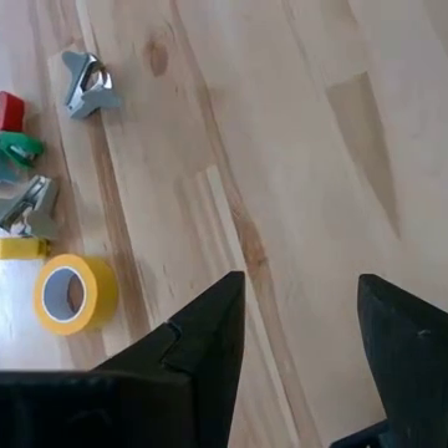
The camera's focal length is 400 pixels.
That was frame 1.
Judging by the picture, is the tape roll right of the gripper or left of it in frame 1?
left

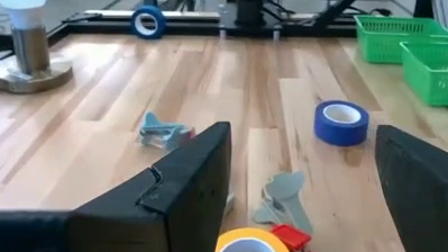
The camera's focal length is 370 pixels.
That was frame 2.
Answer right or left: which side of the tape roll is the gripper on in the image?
left

